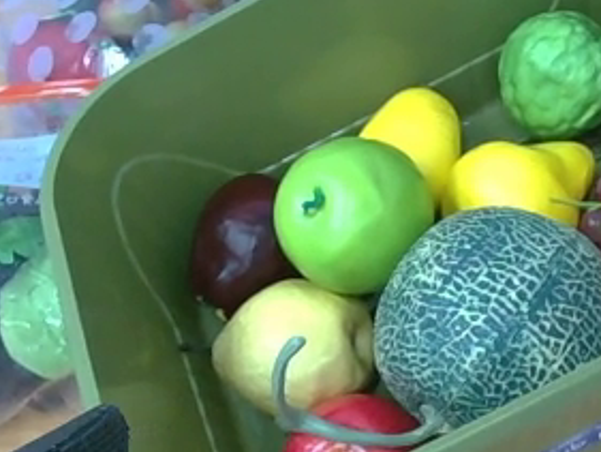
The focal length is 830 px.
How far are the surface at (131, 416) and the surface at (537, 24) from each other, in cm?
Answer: approx. 30.6 centimetres
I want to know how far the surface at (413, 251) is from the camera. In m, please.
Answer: approx. 0.378 metres
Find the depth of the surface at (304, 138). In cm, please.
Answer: approx. 52.1 centimetres
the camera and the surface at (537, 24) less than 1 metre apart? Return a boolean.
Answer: true
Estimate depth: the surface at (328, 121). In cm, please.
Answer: approx. 51.7 centimetres
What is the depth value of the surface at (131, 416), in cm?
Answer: approx. 36.3 centimetres
